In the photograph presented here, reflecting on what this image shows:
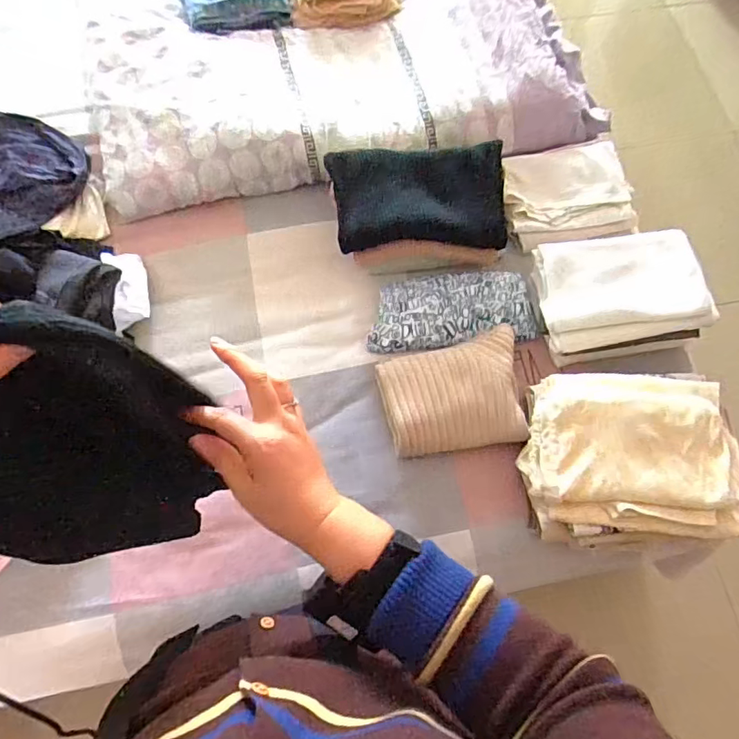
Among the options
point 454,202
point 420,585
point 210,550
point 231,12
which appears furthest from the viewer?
point 231,12

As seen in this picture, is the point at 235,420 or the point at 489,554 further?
the point at 489,554

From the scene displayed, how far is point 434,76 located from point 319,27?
0.27 meters

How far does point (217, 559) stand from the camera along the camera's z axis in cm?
82.8

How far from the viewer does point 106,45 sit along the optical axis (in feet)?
3.25

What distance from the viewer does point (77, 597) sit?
808mm

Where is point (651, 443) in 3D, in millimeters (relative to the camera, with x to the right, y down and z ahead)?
(407, 107, 774)

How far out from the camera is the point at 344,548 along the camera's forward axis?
1.280ft

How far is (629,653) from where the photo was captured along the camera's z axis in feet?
4.22

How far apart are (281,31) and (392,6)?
23.0cm

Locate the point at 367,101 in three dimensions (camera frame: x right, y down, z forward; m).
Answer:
(-0.003, -0.495, 0.993)

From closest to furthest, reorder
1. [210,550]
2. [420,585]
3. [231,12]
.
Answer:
1. [420,585]
2. [210,550]
3. [231,12]

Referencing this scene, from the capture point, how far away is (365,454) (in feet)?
2.87

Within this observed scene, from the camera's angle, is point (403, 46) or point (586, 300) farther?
point (403, 46)

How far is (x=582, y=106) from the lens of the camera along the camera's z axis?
1011 millimetres

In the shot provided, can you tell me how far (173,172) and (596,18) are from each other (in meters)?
2.20

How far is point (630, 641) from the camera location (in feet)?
4.17

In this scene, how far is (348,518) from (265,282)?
673 mm

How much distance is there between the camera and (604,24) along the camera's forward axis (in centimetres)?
227.1

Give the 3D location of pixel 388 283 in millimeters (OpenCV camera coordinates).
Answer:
(34, -155, 969)

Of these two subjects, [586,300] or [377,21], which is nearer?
[586,300]

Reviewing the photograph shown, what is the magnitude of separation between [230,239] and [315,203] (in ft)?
0.58

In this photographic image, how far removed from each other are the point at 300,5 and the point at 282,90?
8.55 inches
